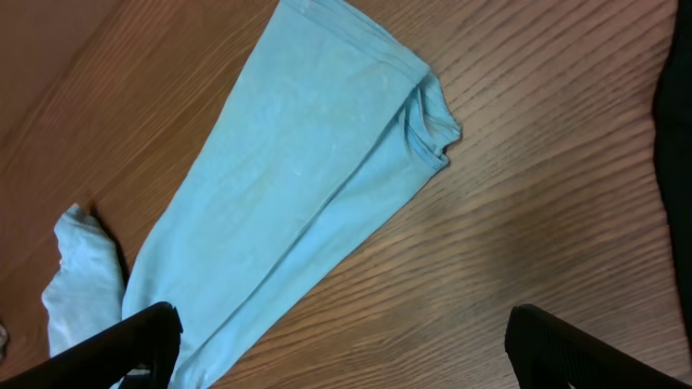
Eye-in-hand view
Q: In the gripper frame, how far must I translate up or down so I'm aligned with the black garment at [674, 91]?
A: 3.9 cm up
Q: Does the black garment at [674, 91] lie left or right of the jaws?
A: right
Q: What's the remaining forward stroke to the black garment at [674, 91]?
A: about 15.1 cm
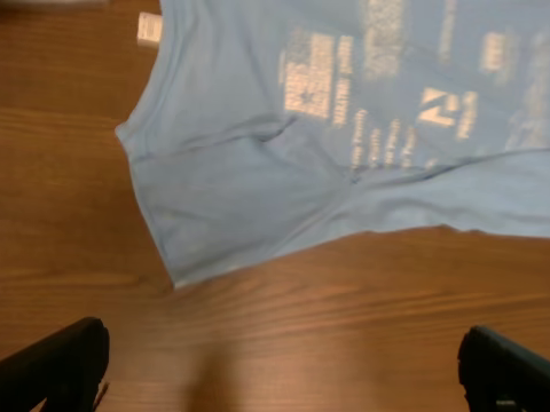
Q: Does the T-shirt at [339, 118] lie left or right of the jaws?
A: right
Q: What's the remaining forward stroke to the T-shirt at [339, 118]?
A: about 33.9 cm
